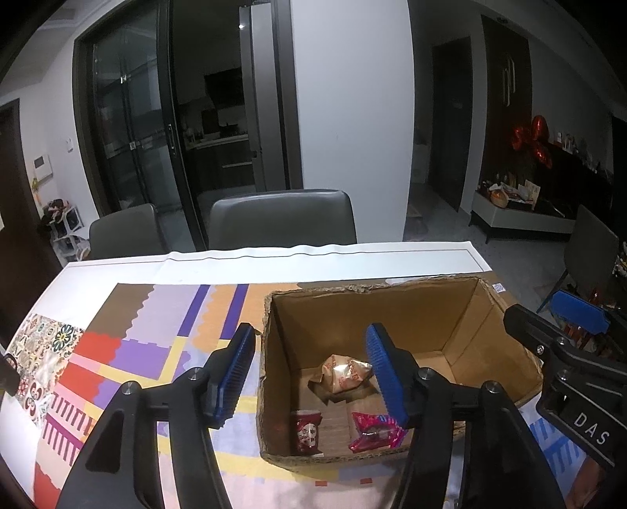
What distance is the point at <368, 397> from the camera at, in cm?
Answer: 26.3
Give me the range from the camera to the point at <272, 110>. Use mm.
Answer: 1078
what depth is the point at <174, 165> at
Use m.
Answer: 1.198
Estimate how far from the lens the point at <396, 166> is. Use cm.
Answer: 114.5
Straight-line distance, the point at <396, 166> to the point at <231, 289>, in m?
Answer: 1.085
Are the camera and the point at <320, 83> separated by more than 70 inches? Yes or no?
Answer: No
